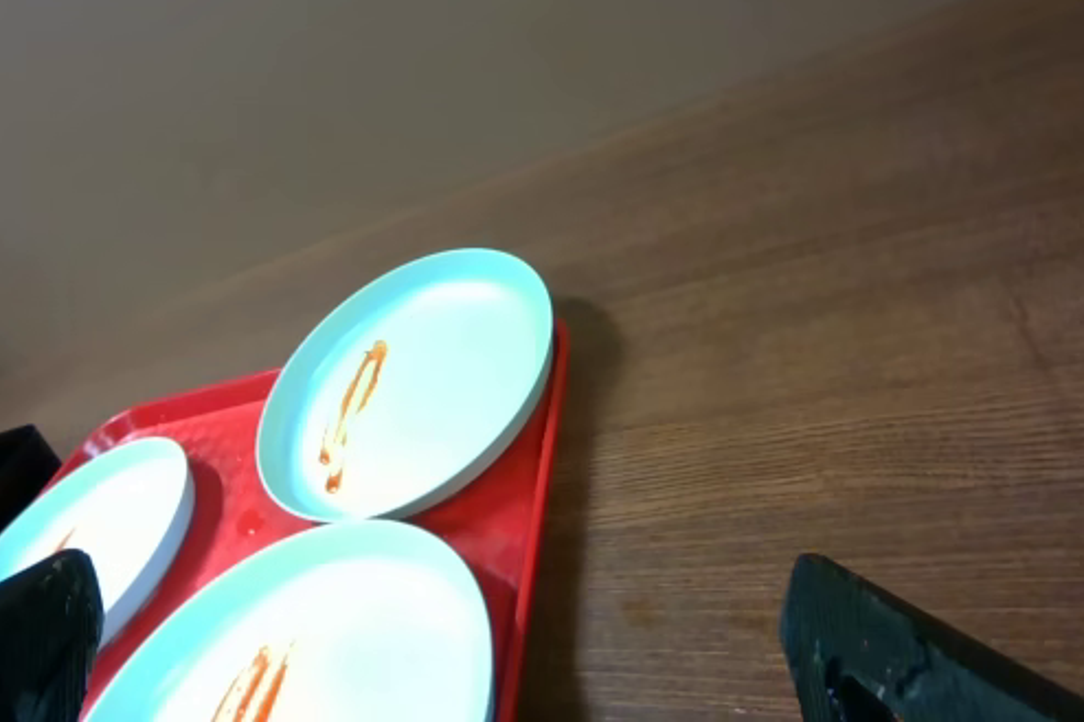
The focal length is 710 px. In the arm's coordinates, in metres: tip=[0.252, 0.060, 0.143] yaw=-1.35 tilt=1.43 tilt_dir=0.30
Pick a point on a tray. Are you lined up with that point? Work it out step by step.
Tray: at (547, 448)
Going straight down, the gripper lands: below the image
Error right in the image ≈ -0.022 m
Error up in the image ≈ 0.169 m
Image right, in the arm's axes = (cos(yaw), sin(yaw)) = (cos(-1.35), sin(-1.35)) = (0.219, -0.976)
Image up, in the arm's axes = (-sin(yaw), cos(yaw)) = (0.976, 0.219)
Move = error right × image right + error up × image up = -0.022 × (0.219, -0.976) + 0.169 × (0.976, 0.219) = (0.160, 0.058) m
Target = tip + move = (0.252, 0.060) + (0.160, 0.058) = (0.412, 0.118) m
Distance to move = √(0.160² + 0.058²) = 0.170 m
Lined up (within 0.02 m)? 0.170 ≥ 0.02, so no
